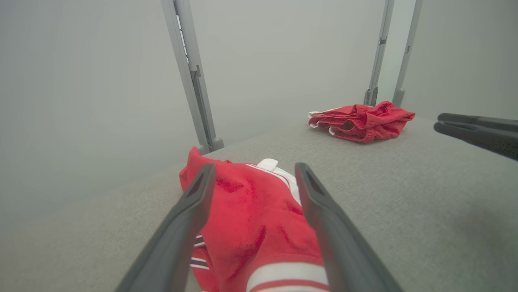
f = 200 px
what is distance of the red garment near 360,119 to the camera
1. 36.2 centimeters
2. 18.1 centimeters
1. 36.2 centimeters
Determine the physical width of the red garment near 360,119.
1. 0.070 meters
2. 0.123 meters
1. 0.070 meters
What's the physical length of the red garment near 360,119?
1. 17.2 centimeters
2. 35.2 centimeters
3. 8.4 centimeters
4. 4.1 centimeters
1. 17.2 centimeters
